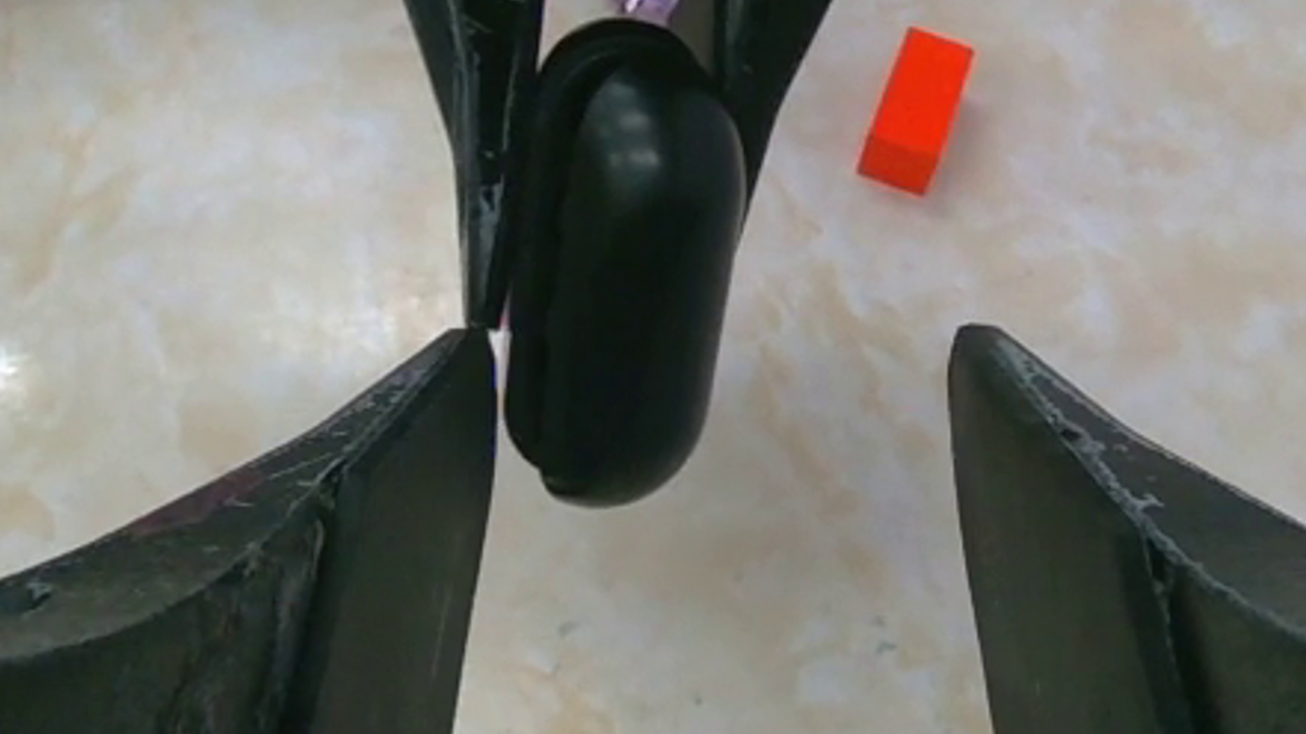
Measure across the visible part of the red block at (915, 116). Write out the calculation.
True size ≈ 5.6 cm
Endpoints: (890, 188), (943, 37)
Size in pixels = √((943 - 890)² + (188 - 37)²) = 160 px
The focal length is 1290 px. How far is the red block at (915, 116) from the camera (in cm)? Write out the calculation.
Depth = focal length · true size / size in pixels = 1290 · 5.6 / 160 = 45.1 cm
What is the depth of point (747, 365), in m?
0.40
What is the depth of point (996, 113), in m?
0.46
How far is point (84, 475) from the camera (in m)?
0.36
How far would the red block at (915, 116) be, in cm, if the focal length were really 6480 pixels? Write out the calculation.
Depth = focal length · true size / size in pixels = 6480 · 5.6 / 160 = 226.8 cm
